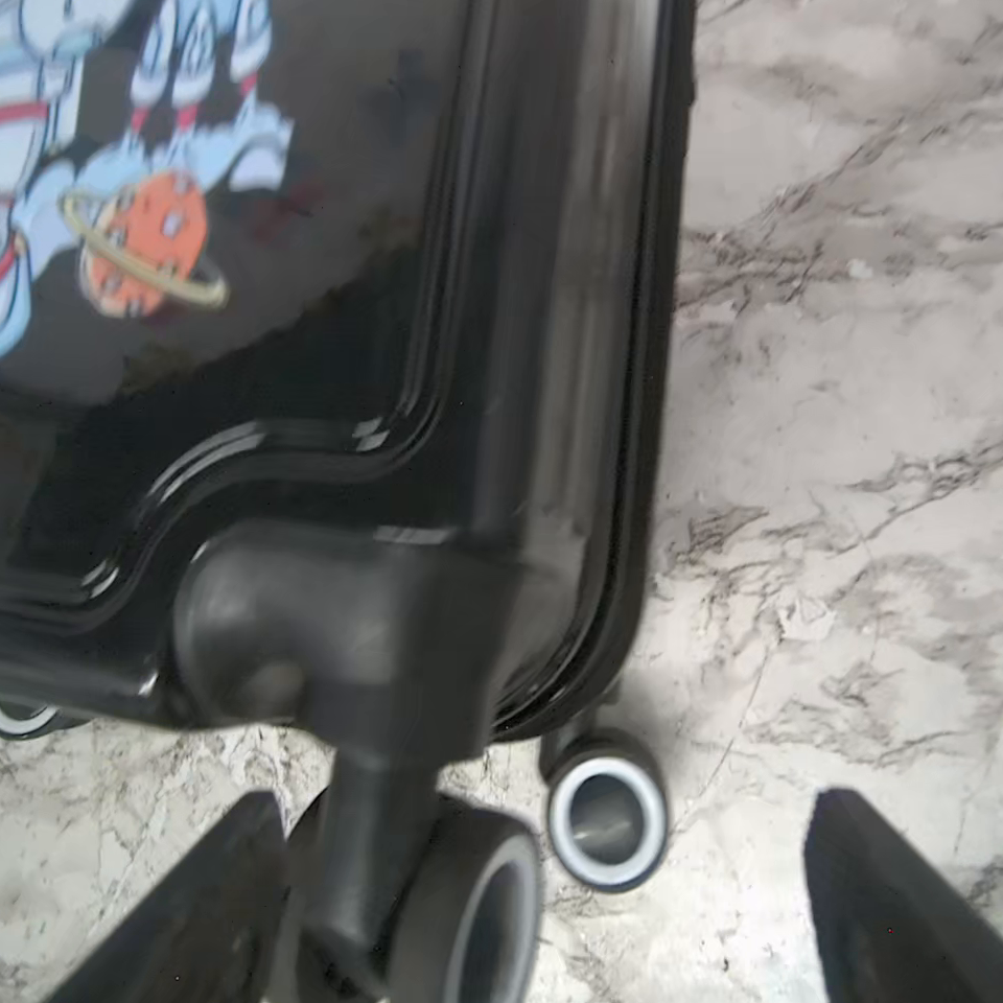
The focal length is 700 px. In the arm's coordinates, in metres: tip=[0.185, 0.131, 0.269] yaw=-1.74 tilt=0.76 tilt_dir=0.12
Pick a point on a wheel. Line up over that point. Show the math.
Wheel: at (603, 862)
Going straight down, the gripper lands at: (676, 692)
Gap right in the image ~ -0.032 m
Gap up in the image ~ -0.065 m
Image right, in the arm's axes = (cos(yaw), sin(yaw)) = (cos(-1.74), sin(-1.74)) = (-0.168, -0.986)
Image up, in the arm's axes = (-sin(yaw), cos(yaw)) = (0.986, -0.168)
Move = gap right * image right + gap up * image up = -0.032 * (-0.168, -0.986) + (-0.065) * (0.986, -0.168) = (-0.059, 0.042) m
Goal = tip + move = (0.185, 0.131) + (-0.059, 0.042) = (0.126, 0.173) m
Length of the move = sqrt((-0.059)**2 + 0.042**2) = 0.072 m
Lined up before the move (within 0.02 m)? 0.072 >= 0.02, so no
